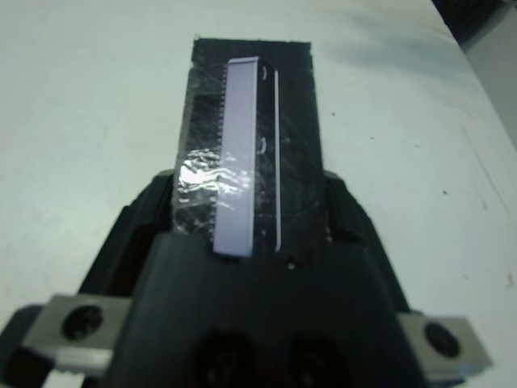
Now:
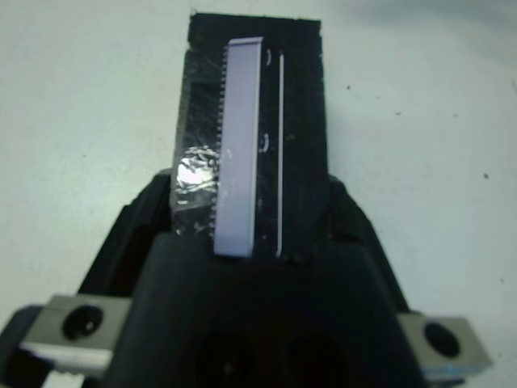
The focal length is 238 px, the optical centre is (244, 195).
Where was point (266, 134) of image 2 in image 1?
moved
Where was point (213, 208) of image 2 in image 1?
moved
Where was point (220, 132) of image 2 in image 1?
moved
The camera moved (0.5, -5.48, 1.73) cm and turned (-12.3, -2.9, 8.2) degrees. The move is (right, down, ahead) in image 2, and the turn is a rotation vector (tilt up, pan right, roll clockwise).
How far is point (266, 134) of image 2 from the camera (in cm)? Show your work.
In image 1: it moved, so can't triangulate
Estimated depth ≈ 9.1 cm
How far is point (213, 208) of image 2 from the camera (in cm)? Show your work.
In image 1: it moved, so can't triangulate
Estimated depth ≈ 8.4 cm
